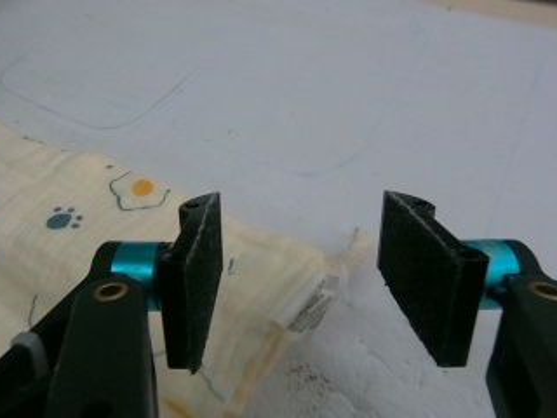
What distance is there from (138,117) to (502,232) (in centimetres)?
21.3

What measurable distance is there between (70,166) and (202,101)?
0.09m

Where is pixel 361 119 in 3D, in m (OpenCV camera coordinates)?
(0.048, -0.053, 0.225)

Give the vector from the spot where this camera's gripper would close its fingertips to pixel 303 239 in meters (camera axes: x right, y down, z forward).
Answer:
(0.008, 0.008, 0.066)

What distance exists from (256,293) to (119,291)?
0.06m

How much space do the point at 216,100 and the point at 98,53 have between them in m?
0.12

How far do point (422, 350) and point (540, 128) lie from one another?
0.15 metres

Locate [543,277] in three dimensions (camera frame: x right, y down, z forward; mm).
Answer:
(50, 13, 73)

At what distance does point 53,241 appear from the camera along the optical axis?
0.515 ft

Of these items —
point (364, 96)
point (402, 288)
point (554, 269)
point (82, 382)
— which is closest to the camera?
point (82, 382)

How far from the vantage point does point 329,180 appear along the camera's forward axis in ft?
0.65

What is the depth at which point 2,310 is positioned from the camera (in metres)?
0.17

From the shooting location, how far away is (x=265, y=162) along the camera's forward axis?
20.9cm

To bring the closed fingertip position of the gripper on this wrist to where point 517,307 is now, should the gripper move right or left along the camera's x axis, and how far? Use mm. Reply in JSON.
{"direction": "right", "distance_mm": 37}

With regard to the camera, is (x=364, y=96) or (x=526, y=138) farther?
(x=364, y=96)

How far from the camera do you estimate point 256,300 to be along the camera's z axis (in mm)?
123

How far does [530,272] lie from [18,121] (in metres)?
0.29

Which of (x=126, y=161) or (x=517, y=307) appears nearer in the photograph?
(x=517, y=307)

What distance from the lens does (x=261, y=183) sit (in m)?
0.20

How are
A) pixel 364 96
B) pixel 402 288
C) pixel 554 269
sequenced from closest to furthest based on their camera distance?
pixel 402 288
pixel 554 269
pixel 364 96

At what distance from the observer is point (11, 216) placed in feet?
0.54

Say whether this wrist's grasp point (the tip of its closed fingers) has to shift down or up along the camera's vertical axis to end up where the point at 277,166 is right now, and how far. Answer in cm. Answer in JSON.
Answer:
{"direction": "up", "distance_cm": 3.0}

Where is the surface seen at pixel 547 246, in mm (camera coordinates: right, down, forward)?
(118, 17, 171)

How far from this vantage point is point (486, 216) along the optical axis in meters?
0.18

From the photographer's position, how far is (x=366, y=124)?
222mm

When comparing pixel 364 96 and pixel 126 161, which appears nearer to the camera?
pixel 126 161

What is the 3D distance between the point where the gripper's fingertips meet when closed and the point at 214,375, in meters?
0.06
